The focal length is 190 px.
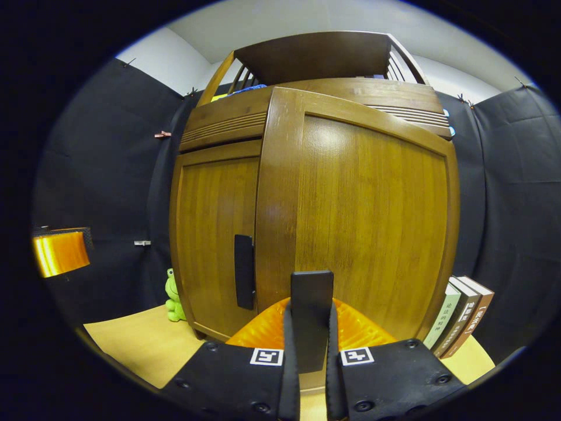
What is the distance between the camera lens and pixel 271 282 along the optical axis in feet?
0.54

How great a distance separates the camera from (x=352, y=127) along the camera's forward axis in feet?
0.52

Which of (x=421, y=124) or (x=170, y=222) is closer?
(x=421, y=124)

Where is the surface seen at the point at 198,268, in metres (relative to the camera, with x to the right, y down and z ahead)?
(-0.180, 0.137, 0.355)

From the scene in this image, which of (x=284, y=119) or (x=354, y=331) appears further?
(x=284, y=119)

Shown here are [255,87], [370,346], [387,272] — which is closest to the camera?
[370,346]

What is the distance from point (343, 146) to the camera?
0.16 meters

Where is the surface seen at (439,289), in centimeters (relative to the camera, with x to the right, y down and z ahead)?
(22.3, 13.2, 17.2)

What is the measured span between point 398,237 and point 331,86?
1.020ft

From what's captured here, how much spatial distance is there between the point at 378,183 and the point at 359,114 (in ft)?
0.28

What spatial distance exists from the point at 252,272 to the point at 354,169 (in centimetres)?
22.1

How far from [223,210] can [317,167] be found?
22.3cm

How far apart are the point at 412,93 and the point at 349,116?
0.683 feet

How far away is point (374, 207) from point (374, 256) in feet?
0.18

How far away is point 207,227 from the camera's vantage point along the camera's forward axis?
0.34 metres

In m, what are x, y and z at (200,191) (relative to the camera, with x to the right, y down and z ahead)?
(-0.162, -0.043, 0.351)

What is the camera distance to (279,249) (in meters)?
0.17

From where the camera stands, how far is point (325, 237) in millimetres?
166

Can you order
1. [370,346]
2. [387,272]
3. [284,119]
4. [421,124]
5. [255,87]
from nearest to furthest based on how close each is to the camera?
[370,346]
[284,119]
[387,272]
[421,124]
[255,87]

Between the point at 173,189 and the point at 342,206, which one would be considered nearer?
the point at 342,206

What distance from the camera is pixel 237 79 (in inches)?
20.48

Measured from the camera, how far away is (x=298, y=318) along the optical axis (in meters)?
0.11

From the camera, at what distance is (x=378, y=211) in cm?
16.3
